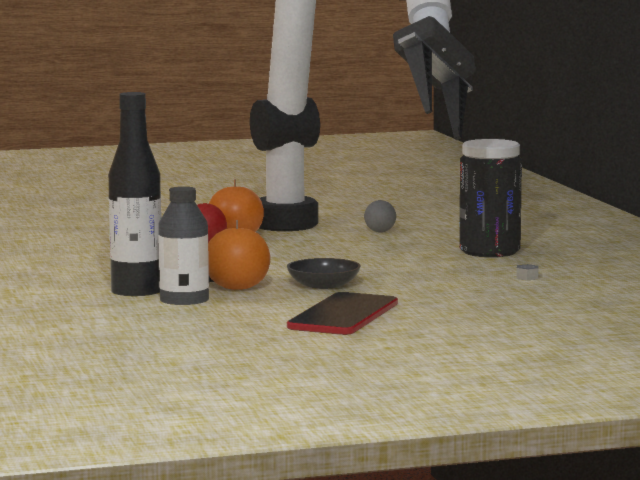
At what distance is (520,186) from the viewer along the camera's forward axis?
2.558 meters

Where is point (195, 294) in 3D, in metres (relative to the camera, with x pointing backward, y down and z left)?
(-2.314, 0.062, 0.141)

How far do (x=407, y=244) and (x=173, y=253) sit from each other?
43.6 cm

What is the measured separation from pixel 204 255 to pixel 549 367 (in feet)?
1.527

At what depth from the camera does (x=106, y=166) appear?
324.6 centimetres

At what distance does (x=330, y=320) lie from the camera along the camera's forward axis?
220.3 cm

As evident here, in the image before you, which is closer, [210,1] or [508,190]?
[508,190]

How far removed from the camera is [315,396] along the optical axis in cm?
194.2

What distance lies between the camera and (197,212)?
230.9 centimetres

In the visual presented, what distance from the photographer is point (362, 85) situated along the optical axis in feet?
17.325

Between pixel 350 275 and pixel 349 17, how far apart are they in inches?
115.29

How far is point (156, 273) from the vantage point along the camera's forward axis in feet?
7.754

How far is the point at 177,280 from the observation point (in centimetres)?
230.7

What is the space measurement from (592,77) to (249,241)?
0.789 m

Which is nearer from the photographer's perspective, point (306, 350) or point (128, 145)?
point (306, 350)

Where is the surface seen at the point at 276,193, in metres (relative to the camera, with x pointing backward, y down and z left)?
(-2.732, -0.062, 0.058)

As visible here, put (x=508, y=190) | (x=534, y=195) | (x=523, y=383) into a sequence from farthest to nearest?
(x=534, y=195), (x=508, y=190), (x=523, y=383)
